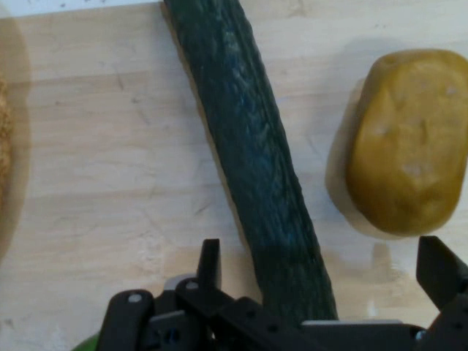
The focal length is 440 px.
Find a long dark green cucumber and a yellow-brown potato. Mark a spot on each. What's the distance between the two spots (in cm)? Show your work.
Long dark green cucumber: at (213, 29), depth ≈ 23.2 cm
Yellow-brown potato: at (405, 170), depth ≈ 19.9 cm
Offset across the image ≈ 11.4 cm
Depth offset = 23.2 - 19.9 = 3.3 cm
Total distance = √(offset across the image² + depth offset²) = √(11.4² + 3.3²) = 11.9 cm
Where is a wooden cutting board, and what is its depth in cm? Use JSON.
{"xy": [118, 197], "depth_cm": 26.2}
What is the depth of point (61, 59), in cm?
28.2
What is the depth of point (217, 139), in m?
0.234
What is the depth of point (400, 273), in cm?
24.1
